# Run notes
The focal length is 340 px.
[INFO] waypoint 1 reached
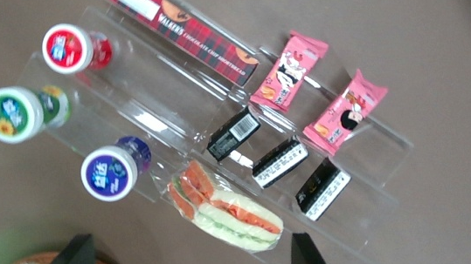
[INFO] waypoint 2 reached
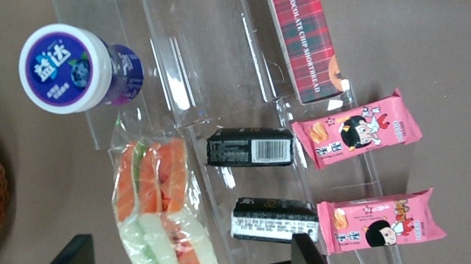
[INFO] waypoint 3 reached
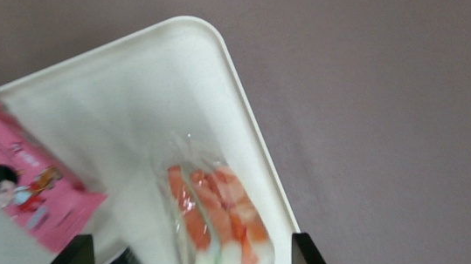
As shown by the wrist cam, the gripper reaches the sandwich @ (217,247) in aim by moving down.
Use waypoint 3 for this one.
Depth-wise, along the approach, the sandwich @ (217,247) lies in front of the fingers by 4 inches.
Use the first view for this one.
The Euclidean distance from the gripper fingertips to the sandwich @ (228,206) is 7 inches.
